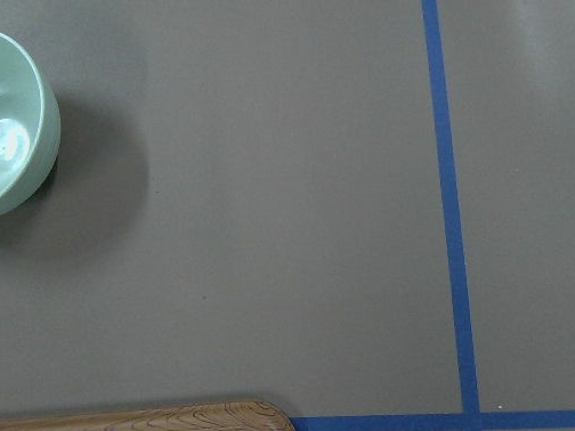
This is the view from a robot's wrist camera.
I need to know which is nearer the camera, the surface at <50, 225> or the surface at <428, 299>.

the surface at <428, 299>

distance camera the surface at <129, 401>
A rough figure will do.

roughly 14 in

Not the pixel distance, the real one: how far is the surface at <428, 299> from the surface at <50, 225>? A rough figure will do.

roughly 10 in

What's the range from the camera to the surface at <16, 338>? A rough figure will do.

roughly 14 in

